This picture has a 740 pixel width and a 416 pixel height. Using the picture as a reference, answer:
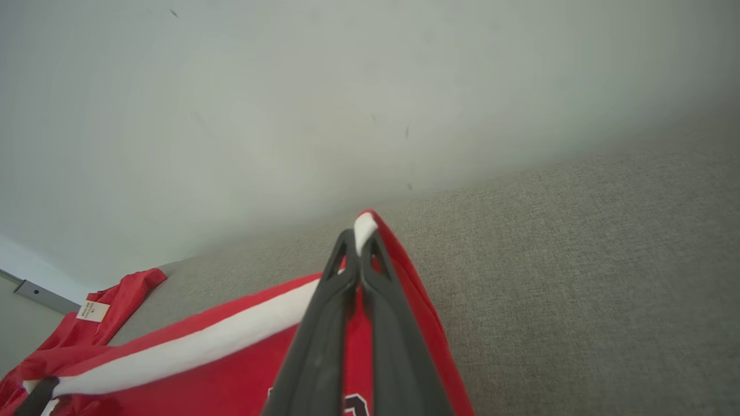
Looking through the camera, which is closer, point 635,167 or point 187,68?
point 635,167

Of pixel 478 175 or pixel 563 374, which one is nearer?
pixel 563 374

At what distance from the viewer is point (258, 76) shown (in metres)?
0.35

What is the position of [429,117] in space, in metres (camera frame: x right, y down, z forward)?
(0.076, -0.112, 0.369)

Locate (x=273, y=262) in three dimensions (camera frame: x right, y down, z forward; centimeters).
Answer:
(-11.4, 6.9, 33.5)

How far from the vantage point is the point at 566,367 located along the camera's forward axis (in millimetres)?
159

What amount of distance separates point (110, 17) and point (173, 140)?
166 mm

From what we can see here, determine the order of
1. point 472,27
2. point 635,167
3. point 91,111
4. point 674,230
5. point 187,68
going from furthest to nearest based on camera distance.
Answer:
point 91,111 → point 187,68 → point 472,27 → point 635,167 → point 674,230

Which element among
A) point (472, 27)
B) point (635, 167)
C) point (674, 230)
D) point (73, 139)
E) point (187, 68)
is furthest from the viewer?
point (73, 139)

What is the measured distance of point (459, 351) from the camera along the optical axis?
0.614ft

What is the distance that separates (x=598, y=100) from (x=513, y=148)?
0.11 metres

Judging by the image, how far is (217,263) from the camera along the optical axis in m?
0.38

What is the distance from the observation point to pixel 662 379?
0.14 metres

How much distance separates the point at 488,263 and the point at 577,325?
2.77 inches

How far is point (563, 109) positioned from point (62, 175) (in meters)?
0.84

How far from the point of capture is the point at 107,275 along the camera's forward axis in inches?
29.75

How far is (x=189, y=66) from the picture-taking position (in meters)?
0.35

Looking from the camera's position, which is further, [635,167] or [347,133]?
[347,133]

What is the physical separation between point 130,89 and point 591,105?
601 mm

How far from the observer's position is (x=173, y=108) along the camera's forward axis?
15.41 inches

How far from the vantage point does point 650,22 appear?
0.28 metres

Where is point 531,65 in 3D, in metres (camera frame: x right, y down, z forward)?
(0.182, -0.156, 0.317)

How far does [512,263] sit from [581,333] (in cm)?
6.4
